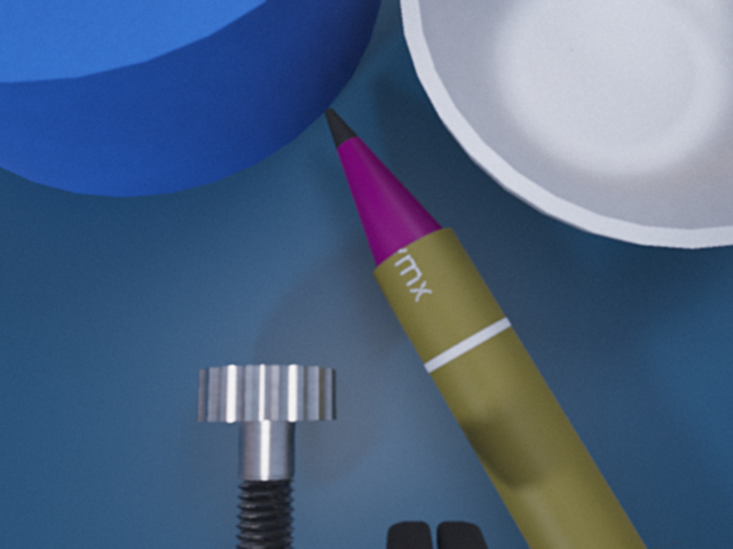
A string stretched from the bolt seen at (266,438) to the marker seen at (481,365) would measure 3.8cm.
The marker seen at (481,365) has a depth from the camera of 11.6cm.
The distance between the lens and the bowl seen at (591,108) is 14.1cm.
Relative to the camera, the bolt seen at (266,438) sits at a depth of 11.3cm.
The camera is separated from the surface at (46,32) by 9.3cm.
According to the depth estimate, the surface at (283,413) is 10.8cm from the camera.
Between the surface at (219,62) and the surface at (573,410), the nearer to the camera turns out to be the surface at (219,62).
